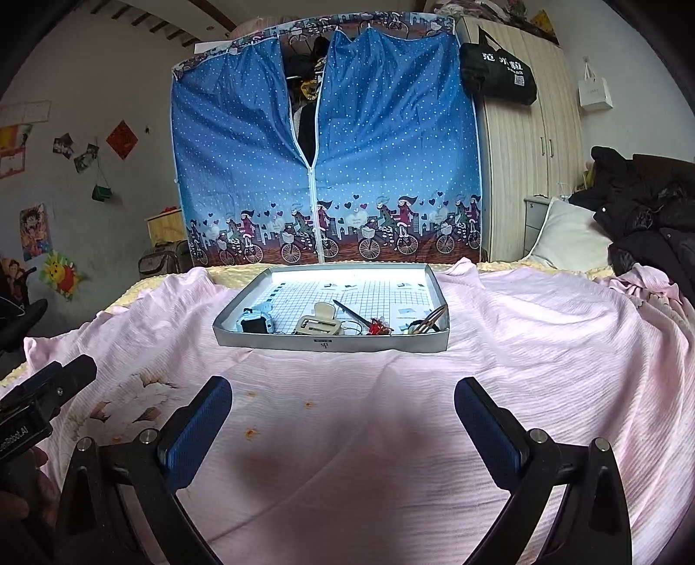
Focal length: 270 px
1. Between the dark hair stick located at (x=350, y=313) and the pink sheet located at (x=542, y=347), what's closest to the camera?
pink sheet
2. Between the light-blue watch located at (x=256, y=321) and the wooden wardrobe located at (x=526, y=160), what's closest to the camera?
light-blue watch
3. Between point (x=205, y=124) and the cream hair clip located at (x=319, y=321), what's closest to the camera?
cream hair clip located at (x=319, y=321)
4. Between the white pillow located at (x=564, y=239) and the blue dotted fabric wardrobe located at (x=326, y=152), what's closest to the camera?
white pillow
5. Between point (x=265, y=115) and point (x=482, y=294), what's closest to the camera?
point (x=482, y=294)
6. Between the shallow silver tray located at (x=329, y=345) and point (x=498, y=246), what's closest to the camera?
shallow silver tray located at (x=329, y=345)
